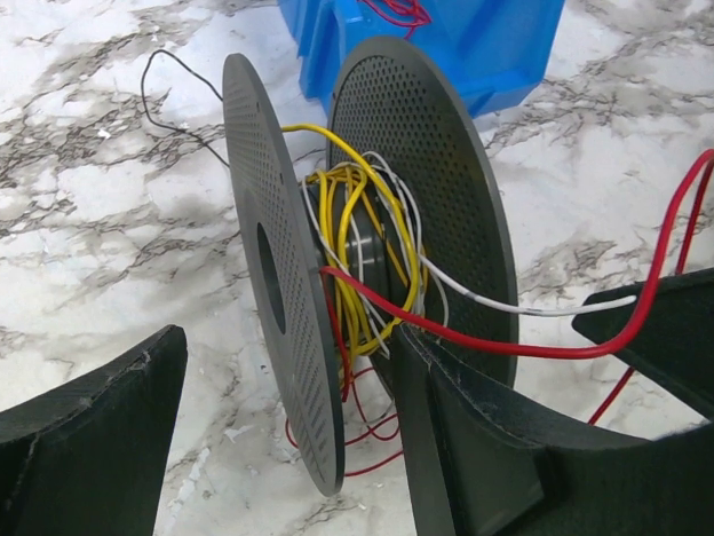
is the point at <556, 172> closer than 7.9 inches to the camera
no
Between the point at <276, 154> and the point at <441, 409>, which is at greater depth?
point at <276, 154>
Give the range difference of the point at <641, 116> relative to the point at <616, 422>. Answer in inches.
3.1
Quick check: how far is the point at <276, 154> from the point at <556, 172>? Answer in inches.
12.8
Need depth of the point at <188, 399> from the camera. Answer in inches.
12.0
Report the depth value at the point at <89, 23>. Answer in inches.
13.8
